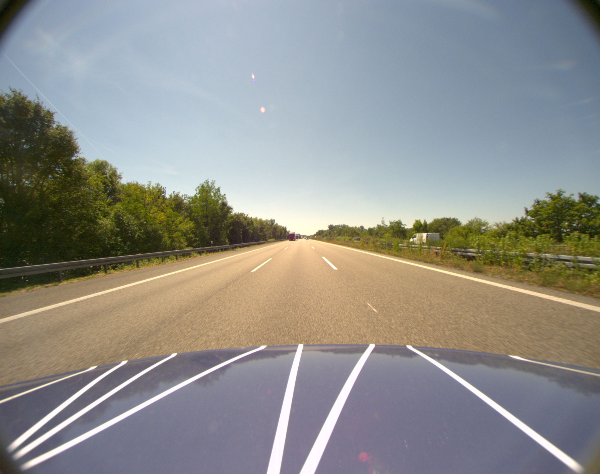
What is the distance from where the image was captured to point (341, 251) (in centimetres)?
2087

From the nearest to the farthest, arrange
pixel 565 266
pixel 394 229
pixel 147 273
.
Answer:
pixel 565 266 < pixel 147 273 < pixel 394 229

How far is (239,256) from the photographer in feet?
65.1

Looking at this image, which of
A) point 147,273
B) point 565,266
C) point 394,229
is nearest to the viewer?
point 565,266

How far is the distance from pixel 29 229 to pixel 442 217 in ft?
205

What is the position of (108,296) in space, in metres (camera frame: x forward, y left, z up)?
(6.57, 6.00, -1.77)

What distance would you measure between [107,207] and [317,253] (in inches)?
703

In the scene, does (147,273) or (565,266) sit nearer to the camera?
(565,266)

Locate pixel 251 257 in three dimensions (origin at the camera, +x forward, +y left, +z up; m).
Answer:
(17.74, 4.20, -1.54)

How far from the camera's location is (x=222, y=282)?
26.1 feet

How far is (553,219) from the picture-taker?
31140 millimetres

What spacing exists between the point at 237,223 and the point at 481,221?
1857 inches

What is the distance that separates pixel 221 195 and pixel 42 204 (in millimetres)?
20862

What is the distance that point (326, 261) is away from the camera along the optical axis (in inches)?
527

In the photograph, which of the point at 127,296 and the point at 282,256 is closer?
the point at 127,296

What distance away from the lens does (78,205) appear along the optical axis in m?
12.3

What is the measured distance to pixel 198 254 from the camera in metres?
22.9

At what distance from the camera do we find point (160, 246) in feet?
63.5

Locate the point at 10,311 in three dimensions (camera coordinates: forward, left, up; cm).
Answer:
(541, 748, -184)

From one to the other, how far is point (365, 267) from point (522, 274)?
5476 millimetres

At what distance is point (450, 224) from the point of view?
4738cm

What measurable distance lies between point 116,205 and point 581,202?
52.3 metres

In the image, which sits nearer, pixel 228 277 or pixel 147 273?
pixel 228 277
